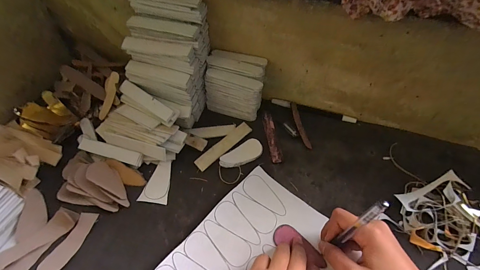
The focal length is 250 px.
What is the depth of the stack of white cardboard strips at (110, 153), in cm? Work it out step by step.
Endpoints: (78, 141), (142, 162)
Actual span ≈ 10.5 cm
Apparent span = √((142 − 78)² + (162 − 141)²) = 67 px
Depth = focal length × actual span / apparent span = 250 × 10.5 / 67 = 39.2 cm
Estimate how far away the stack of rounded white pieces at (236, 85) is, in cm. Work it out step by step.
Endpoints: (239, 53), (229, 116)
Actual span ≈ 10.7 cm
Apparent span = √((239 − 229)² + (116 − 53)²) = 64 px
Depth = focal length × actual span / apparent span = 250 × 10.7 / 64 = 41.8 cm
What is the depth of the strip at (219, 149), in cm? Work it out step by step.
Endpoints: (197, 167), (247, 125)
Actual span ≈ 10.7 cm
Apparent span = √((247 − 197)² + (167 − 125)²) = 65 px
Depth = focal length × actual span / apparent span = 250 × 10.7 / 65 = 41.2 cm
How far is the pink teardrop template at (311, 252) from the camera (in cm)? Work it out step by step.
Endpoints: (275, 229), (325, 267)
Actual span ≈ 7.9 cm
Apparent span = √((325 − 275)² + (267 − 229)²) = 63 px
Depth = focal length × actual span / apparent span = 250 × 7.9 / 63 = 31.3 cm
